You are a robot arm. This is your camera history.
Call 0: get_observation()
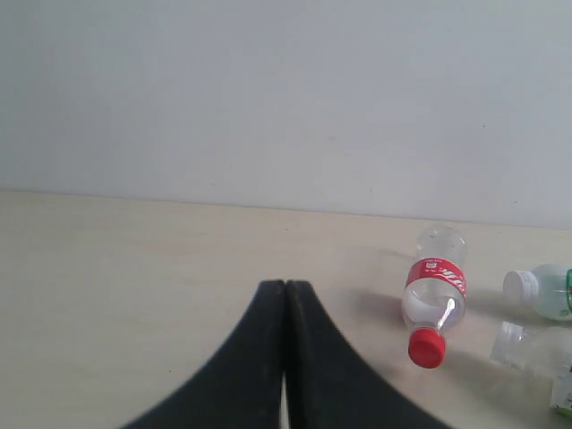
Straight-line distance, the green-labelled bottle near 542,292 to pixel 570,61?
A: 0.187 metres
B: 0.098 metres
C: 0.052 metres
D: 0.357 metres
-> D
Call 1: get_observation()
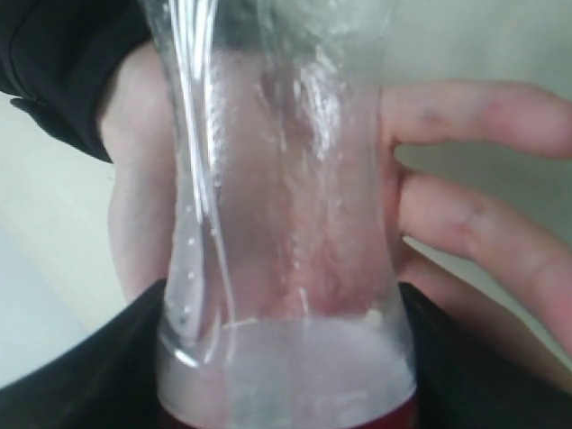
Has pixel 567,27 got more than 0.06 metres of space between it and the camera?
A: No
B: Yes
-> B
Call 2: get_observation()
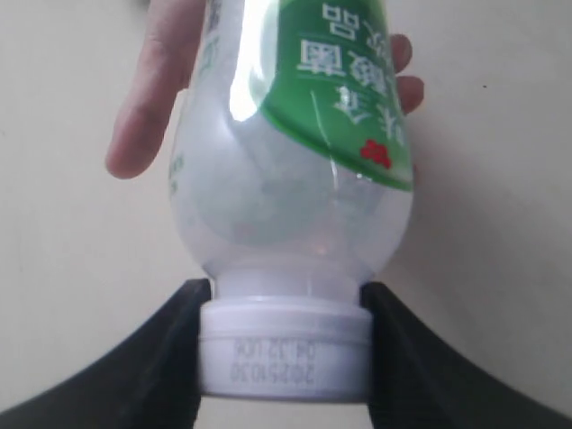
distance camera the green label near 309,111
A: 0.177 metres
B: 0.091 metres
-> B
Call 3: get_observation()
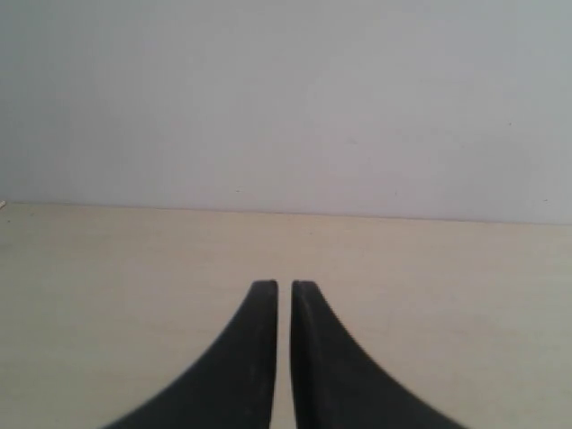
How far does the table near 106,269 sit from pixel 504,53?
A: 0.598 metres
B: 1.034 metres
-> A
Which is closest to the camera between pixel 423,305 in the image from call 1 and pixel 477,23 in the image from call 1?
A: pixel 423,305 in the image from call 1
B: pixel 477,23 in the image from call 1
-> A
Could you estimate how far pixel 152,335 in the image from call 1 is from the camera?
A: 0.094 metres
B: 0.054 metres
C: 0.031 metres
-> A
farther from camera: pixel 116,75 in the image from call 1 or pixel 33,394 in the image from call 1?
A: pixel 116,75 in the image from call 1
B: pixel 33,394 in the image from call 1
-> A
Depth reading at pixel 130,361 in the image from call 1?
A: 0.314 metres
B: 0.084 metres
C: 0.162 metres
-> B
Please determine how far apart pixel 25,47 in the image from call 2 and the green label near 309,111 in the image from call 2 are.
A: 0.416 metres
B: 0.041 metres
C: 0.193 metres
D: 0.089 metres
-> A
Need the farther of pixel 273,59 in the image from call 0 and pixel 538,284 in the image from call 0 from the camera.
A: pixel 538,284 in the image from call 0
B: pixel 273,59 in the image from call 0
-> B
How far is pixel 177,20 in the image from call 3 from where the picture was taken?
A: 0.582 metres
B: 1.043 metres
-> A
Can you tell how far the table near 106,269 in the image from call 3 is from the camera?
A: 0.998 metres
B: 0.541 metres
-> B
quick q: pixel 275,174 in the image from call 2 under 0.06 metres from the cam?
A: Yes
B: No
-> B
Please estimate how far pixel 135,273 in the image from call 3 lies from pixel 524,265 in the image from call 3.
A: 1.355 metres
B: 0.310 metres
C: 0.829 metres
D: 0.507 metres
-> D
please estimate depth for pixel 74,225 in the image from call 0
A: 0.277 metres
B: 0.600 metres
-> B
